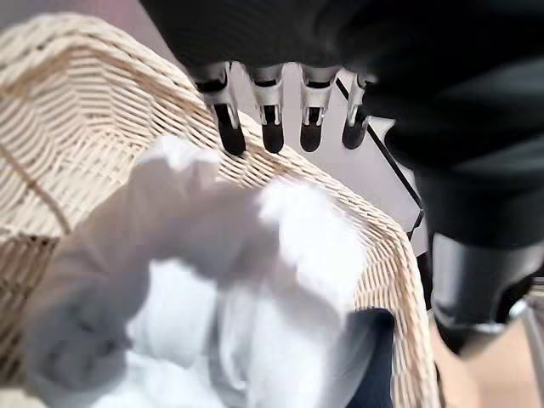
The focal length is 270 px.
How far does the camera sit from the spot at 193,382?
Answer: ~0.160 meters
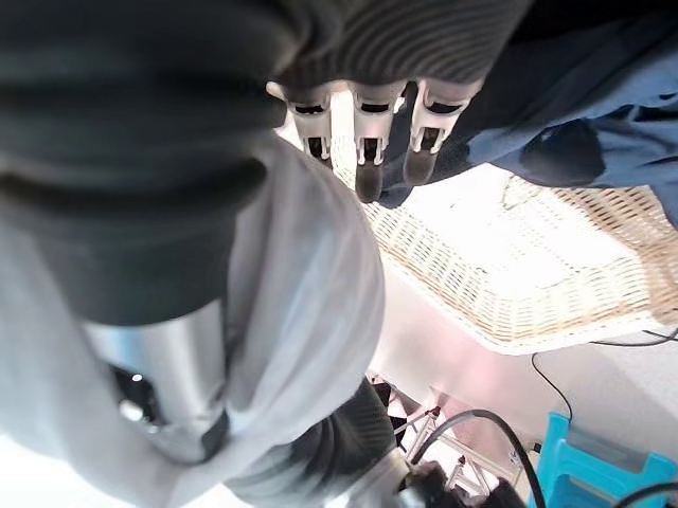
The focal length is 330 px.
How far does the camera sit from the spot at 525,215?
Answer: ~0.338 meters
